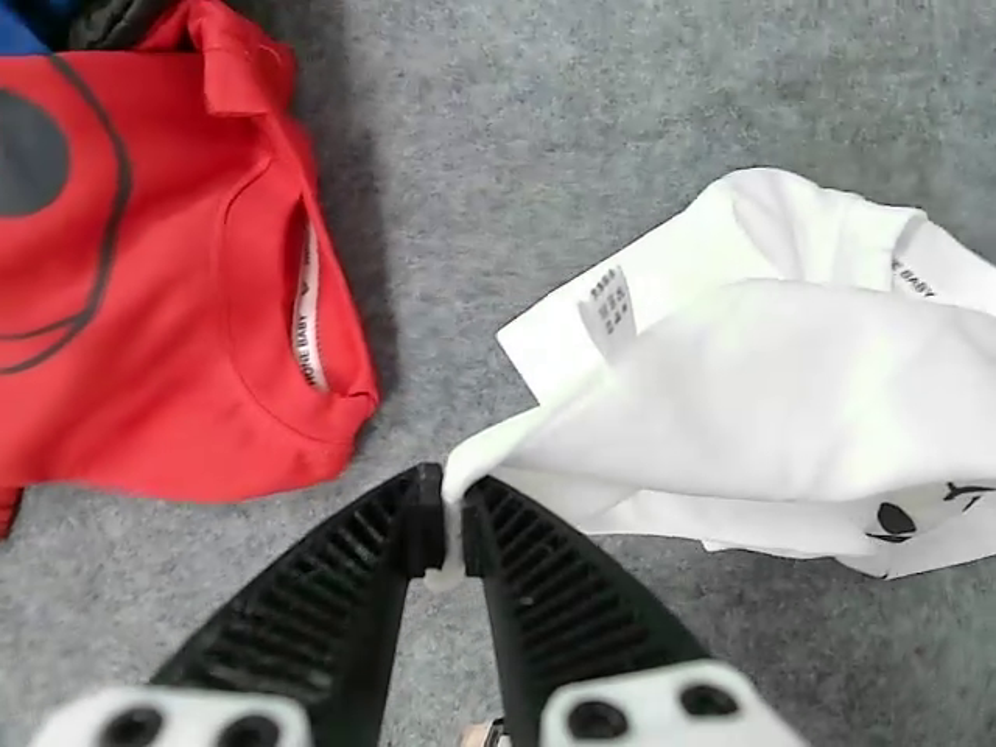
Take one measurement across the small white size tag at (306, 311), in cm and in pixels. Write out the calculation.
Physical span ≈ 5.0 cm
Endpoints: (302, 251), (311, 385)
Span in pixels = √((311 - 302)² + (385 - 251)²) = 134 px
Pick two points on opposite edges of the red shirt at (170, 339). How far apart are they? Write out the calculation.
Physical span ≈ 15.2 cm
Endpoints: (127, 51), (194, 499)
Span in pixels = √((194 - 127)² + (499 - 51)²) = 453 px
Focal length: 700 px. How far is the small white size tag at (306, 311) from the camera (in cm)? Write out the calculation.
Depth = focal length · physical span / span in pixels = 700 · 5.0 / 134 = 26.1 cm
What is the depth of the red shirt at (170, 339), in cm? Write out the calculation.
Depth = focal length · physical span / span in pixels = 700 · 15.2 / 453 = 23.5 cm
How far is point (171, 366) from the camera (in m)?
0.251
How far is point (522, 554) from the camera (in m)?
0.107
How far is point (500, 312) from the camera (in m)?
0.271
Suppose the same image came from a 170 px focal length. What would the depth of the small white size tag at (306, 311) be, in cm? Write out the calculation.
Depth = focal length · physical span / span in pixels = 170 · 5.0 / 134 = 6.3 cm
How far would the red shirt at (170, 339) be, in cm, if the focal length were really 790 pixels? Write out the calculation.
Depth = focal length · physical span / span in pixels = 790 · 15.2 / 453 = 26.5 cm
